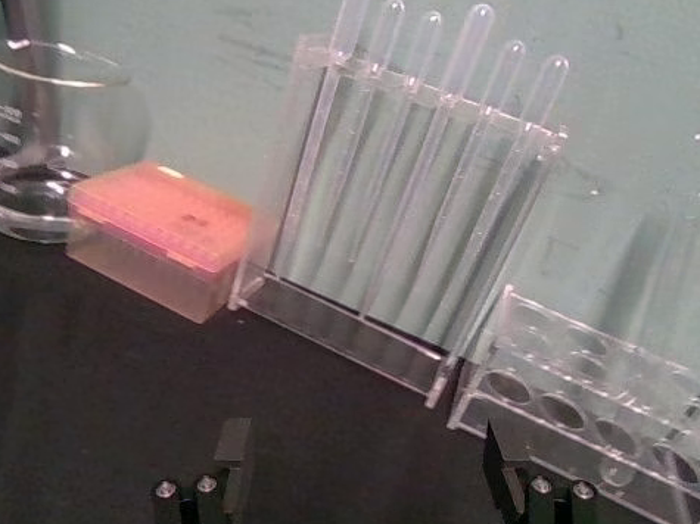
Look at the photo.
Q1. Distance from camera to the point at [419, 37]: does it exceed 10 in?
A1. Yes.

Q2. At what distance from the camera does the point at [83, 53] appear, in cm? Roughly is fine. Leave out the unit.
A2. 41

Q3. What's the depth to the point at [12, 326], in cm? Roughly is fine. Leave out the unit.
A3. 32

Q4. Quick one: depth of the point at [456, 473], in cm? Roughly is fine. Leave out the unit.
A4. 33

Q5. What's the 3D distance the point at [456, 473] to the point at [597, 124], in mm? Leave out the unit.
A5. 222

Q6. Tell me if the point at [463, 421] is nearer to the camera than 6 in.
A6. No.

